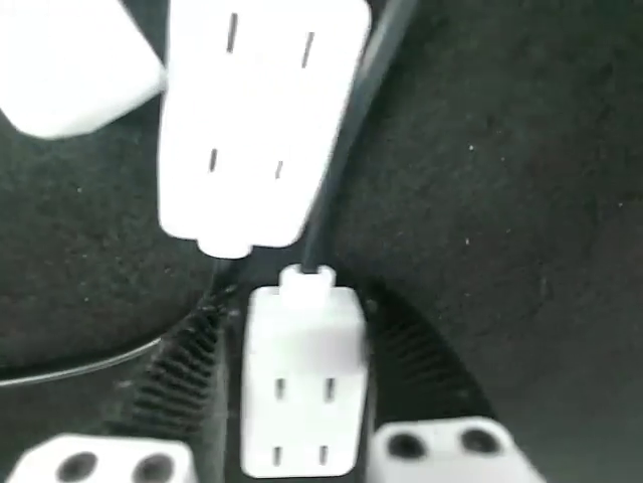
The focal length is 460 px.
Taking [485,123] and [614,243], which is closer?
[485,123]

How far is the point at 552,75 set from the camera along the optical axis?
4.15 inches

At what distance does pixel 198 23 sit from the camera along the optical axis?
7.9 centimetres

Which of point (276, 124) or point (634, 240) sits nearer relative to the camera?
point (276, 124)

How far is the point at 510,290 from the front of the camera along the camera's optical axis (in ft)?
0.439

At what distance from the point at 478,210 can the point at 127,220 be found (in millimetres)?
87

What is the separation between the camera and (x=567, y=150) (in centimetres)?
11.5

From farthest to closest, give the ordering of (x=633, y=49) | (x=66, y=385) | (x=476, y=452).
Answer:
1. (x=66, y=385)
2. (x=633, y=49)
3. (x=476, y=452)

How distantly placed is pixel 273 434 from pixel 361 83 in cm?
8.8

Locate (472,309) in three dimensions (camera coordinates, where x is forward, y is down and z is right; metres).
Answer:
(0.135, 0.022, 0.046)

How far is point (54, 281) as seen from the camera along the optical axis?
0.362 ft

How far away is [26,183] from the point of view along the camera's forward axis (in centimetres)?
9.8

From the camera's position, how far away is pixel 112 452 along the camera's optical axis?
0.242 ft

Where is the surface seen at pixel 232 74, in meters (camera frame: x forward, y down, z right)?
(0.084, -0.029, -0.015)

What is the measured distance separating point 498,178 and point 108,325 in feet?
0.353

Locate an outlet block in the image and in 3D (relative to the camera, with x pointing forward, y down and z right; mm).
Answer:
(301, 403), at (115, 42, -4)

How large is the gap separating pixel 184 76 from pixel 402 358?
72mm

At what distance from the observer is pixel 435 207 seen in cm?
11.8
